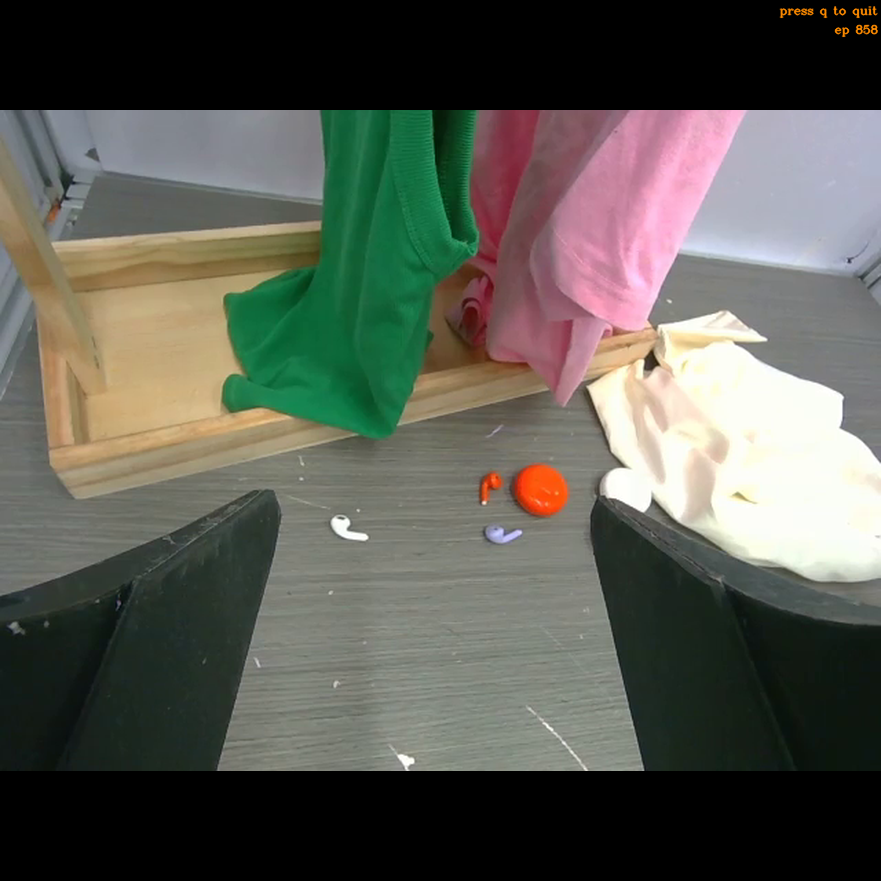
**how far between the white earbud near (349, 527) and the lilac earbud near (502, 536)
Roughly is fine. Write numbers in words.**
One hundred thirty-one millimetres.

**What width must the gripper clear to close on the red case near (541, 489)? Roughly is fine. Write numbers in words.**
Fifty-two millimetres.

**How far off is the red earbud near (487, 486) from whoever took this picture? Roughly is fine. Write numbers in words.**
Four hundred eighty-six millimetres.

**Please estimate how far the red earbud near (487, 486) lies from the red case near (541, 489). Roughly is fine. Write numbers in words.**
Forty-eight millimetres.

